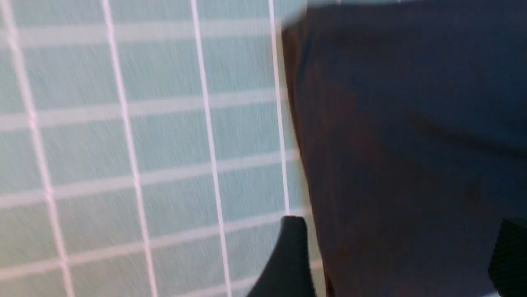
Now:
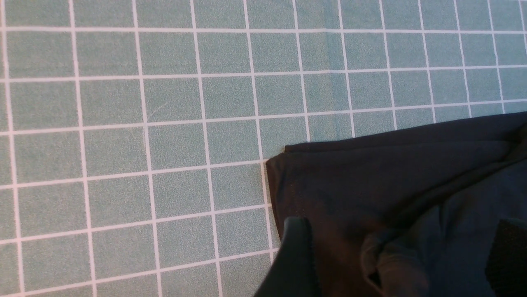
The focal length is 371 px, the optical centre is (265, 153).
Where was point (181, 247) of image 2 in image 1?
[166, 150]
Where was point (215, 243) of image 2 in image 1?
[211, 145]
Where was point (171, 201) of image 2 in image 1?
[149, 87]
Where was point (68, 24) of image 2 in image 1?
out of view
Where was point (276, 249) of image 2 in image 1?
[290, 154]
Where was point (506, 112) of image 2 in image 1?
out of view
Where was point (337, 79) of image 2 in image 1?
out of view
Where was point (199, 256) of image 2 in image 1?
[190, 161]
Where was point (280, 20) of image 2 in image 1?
out of view
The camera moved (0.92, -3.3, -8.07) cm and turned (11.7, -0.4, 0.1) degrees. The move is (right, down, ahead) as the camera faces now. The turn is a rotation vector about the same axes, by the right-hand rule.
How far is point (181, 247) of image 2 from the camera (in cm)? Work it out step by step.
Same point in image 1: (166, 150)
Lens distortion: small
Corrected for the turn = (166, 150) rotated by (-11.7, 0.4, -0.1) degrees = (167, 227)
Parallax in y = 227 - 247 = -20 px
Pixels from centre = 227 - 153 = 74 px
Depth = (focal length * move down - pixels from centre * move ahead) / parallax = (371 * (-3.3) - 74 * (-8.07)) / (-20) = (-1224.3 - (-597.18)) / (-20) = -627.12 / (-20) = 31.4 cm
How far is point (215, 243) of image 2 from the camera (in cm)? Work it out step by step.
Same point in image 1: (211, 145)
Lens distortion: small
Corrected for the turn = (211, 145) rotated by (-11.7, 0.4, -0.1) degrees = (213, 222)
Parallax in y = 222 - 243 = -21 px
Pixels from centre = 222 - 153 = 69 px
Depth = (focal length * move down - pixels from centre * move ahead) / parallax = (371 * (-3.3) - 69 * (-8.07)) / (-21) = (-1224.3 - (-556.83)) / (-21) = -667.47 / (-21) = 31.8 cm
